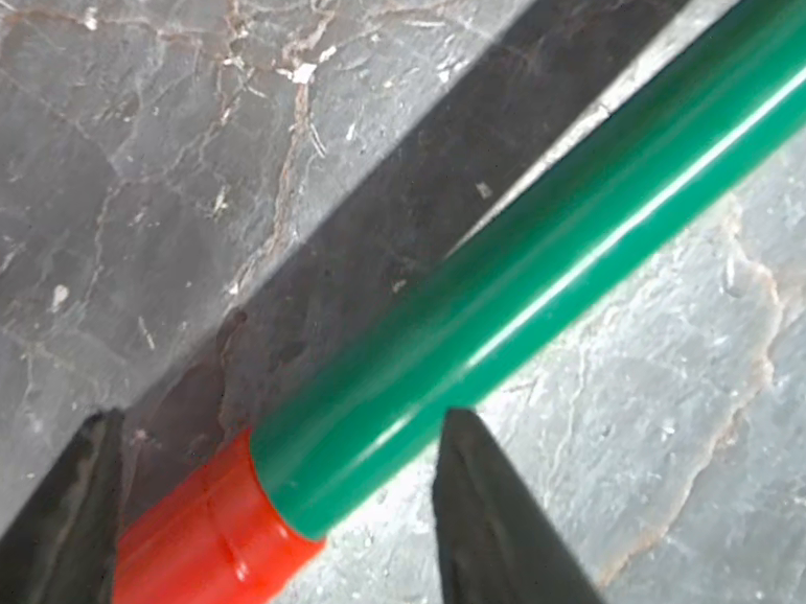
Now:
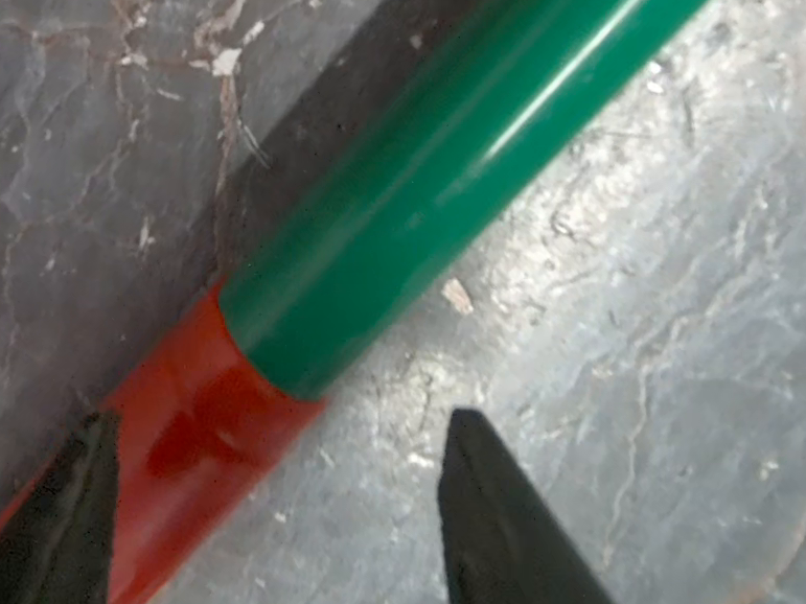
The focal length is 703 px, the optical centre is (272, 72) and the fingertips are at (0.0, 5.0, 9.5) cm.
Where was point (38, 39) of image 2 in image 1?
[161, 36]
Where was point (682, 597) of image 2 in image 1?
[599, 538]
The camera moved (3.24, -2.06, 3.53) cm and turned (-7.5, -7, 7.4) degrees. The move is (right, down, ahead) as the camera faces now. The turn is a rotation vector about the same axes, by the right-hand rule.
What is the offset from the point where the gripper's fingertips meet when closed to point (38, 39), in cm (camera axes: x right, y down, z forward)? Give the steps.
Match in image 1: (161, 36)
Lens distortion: small
With the camera's turn undone = (161, 36) rotated by (7.5, 7, -7.4) degrees = (237, -47)
Parallax in x = 237 - 38 = 199 px
Pixels from centre = 237 - 272 = -35 px
Depth = (focal length * move right - pixels from centre * move ahead) / parallax = (703 * 3.24 - (-35) * 3.53) / 199 = (2277.72 - (-123.55)) / 199 = 2401.27 / 199 = 12.1 cm
Right of the camera = (x - centre x) * depth / focal length = (38 - 272) * 12.1 / 703 = -4.0 cm
Down from the camera = (y - centre y) * depth / focal length = (39 - 72) * 12.1 / 703 = -0.6 cm
From the fingertips = (right, down, depth) - fingertips = (-4.0, -0.6, 12.1) - (0.0, 5.0, 9.5) = (-4.0, -5.6, 2.6) cm
Between the fingers? no
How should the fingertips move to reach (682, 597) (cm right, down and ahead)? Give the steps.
Match in image 1: (599, 538)
Lens distortion: small
With the camera's turn undone = (599, 538) rotated by (7.5, 7, -7.4) degrees = (734, 393)
Parallax in y = 393 - 597 = -204 px
Pixels from centre = 393 - 72 = 321 px
Depth = (focal length * move down - pixels from centre * move ahead) / parallax = (703 * (-2.06) - 321 * 3.53) / (-204) = (-1448.18 - 1133.13) / (-204) = -2581.31 / (-204) = 12.7 cm
Right of the camera ≈ 7.5 cm
Down from the camera ≈ 9.0 cm
From the fingertips = (right, down, depth) - fingertips = (7.5, 9.0, 12.7) - (0.0, 5.0, 9.5) = (7.5, 4.0, 3.2) cm
Between the fingers? no
